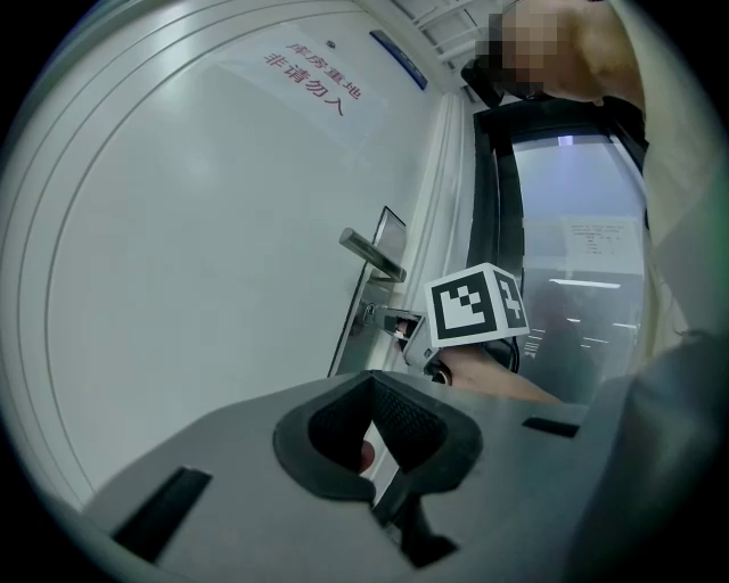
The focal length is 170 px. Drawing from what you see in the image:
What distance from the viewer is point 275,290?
20.4cm

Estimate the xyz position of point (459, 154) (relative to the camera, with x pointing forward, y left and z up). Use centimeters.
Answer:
(44.9, -31.8, 46.3)

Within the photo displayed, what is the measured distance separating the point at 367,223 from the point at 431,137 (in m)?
0.44

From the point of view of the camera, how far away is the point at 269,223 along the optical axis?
0.19 meters

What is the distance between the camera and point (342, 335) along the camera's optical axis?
0.27 m

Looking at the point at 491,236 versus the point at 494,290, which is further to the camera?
the point at 491,236

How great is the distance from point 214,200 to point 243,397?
248mm

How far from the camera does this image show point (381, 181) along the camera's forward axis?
0.30 metres

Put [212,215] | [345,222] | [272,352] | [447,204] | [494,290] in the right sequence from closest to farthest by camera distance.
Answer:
[494,290] → [212,215] → [272,352] → [345,222] → [447,204]

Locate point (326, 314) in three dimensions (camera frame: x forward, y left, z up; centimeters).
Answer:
(25.4, 5.9, -3.7)

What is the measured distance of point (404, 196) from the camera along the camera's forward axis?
1.153 ft

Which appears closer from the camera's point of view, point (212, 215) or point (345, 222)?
point (212, 215)

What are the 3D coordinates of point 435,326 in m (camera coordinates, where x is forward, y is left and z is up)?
(0.148, -0.063, -0.033)

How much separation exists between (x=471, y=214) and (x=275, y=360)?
0.75 m

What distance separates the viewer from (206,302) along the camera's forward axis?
152 mm

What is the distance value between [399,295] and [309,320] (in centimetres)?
17.6

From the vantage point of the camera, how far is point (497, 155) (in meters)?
0.67

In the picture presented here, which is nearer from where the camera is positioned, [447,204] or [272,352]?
[272,352]

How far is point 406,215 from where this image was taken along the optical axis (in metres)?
0.36

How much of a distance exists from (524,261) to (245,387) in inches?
33.76

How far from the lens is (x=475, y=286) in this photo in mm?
131

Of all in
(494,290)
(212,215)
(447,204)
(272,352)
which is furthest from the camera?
(447,204)

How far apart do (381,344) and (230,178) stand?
0.34 m
